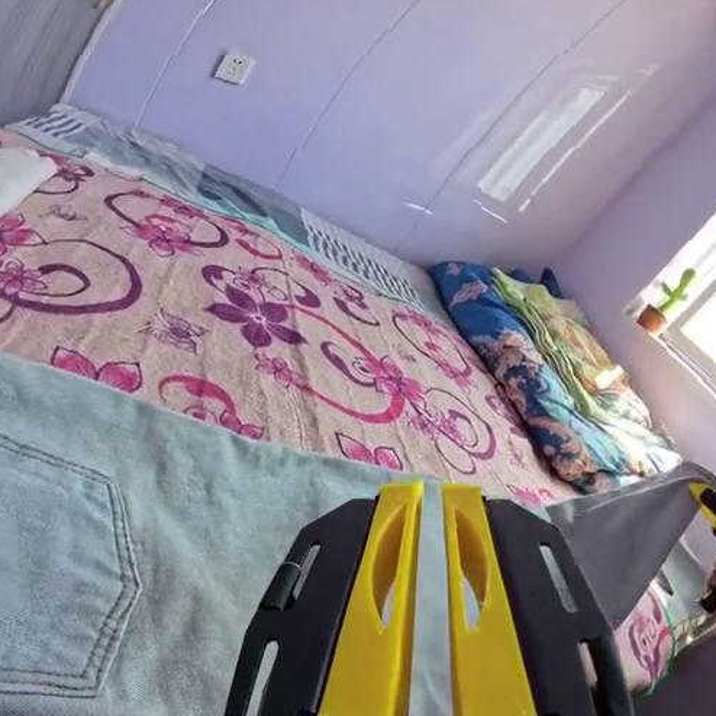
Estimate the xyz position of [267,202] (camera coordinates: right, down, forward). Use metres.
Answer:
(-0.285, -0.486, 1.251)

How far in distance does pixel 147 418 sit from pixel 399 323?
769mm

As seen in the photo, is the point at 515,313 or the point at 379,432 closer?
the point at 379,432

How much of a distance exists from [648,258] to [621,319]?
0.318 m

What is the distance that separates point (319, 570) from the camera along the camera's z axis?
0.083 meters

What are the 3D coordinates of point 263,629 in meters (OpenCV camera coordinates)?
(-0.022, 0.052, 0.069)

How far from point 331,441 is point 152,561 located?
27.4 centimetres

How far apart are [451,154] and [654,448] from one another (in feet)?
4.262

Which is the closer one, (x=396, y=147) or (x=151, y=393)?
(x=151, y=393)

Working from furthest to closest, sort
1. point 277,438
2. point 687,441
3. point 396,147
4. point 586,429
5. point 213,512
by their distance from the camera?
point 396,147
point 687,441
point 586,429
point 277,438
point 213,512

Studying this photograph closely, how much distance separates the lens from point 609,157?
5.254ft

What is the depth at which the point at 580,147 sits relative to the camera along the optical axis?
1565 mm

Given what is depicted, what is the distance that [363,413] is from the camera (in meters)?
0.576

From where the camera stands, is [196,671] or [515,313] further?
[515,313]

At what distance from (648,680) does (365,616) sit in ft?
2.408

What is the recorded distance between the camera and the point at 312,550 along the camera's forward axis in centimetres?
9.1

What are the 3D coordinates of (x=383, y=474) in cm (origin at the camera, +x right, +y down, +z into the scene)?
(2.7, 13.1, 44.8)

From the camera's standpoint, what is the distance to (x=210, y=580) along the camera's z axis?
9.11 inches

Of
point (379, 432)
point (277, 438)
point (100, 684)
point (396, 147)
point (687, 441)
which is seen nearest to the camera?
point (100, 684)

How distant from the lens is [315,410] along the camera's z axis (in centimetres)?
49.9

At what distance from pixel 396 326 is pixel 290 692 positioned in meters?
0.942

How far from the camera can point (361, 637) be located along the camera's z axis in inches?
2.60

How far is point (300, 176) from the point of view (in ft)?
4.818
